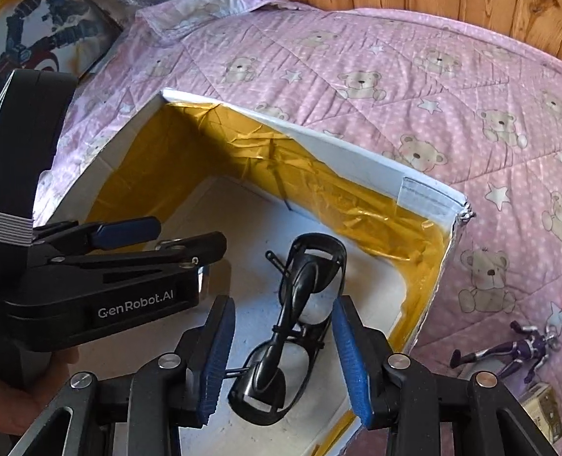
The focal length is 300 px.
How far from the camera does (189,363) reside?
78mm

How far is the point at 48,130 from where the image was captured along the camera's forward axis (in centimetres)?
8.1

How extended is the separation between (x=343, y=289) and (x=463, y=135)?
0.207 metres

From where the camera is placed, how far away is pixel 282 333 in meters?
0.201

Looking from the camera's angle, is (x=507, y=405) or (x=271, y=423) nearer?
(x=507, y=405)

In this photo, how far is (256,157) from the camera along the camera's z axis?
8.19 inches

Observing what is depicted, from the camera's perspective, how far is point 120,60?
47.8 cm

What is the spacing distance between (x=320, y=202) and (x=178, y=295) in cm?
12.6

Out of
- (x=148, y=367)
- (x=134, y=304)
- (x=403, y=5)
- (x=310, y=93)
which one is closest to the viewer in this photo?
(x=148, y=367)

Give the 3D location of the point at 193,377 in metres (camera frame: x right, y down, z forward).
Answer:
(-0.024, 0.041, 0.073)

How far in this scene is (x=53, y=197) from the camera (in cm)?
37.6

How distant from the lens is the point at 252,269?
9.94 inches

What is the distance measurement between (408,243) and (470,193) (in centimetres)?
11.8

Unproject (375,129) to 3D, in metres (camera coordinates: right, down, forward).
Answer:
(0.097, -0.101, 0.291)

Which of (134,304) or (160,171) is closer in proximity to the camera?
(134,304)

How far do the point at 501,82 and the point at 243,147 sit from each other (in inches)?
13.91

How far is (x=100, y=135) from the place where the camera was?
40.9cm

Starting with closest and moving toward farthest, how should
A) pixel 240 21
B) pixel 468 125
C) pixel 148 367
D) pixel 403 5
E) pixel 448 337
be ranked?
pixel 148 367 → pixel 448 337 → pixel 468 125 → pixel 403 5 → pixel 240 21

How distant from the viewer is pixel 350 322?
0.327 ft

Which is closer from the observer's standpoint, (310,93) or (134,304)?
(134,304)

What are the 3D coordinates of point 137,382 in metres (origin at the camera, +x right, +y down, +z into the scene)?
(-0.037, 0.041, 0.065)

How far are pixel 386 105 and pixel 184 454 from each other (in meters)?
0.396

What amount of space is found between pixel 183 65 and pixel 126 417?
0.509 metres
